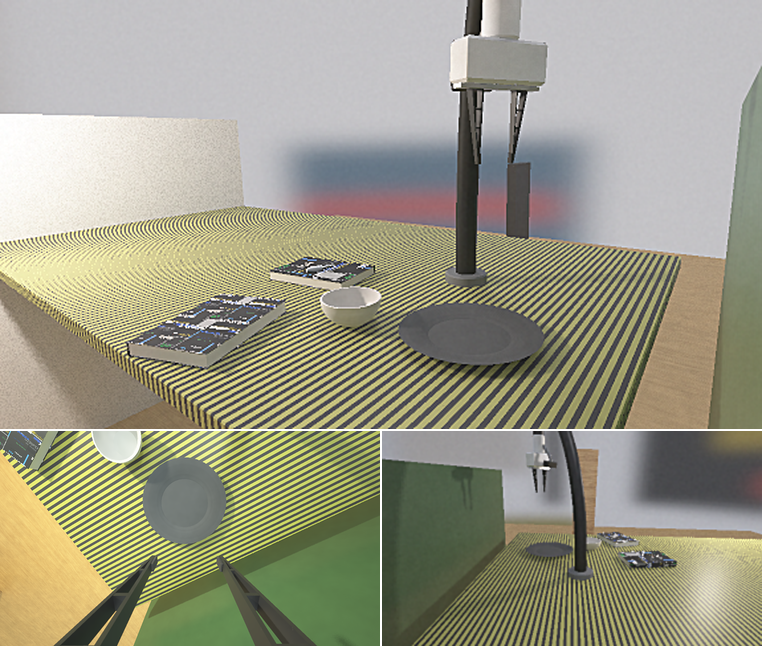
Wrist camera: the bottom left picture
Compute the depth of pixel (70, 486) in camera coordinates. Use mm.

355

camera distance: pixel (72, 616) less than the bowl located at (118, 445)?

No

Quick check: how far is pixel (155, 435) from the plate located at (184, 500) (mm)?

168

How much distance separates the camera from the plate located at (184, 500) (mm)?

361

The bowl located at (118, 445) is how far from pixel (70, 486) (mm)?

175

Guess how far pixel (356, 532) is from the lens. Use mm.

397

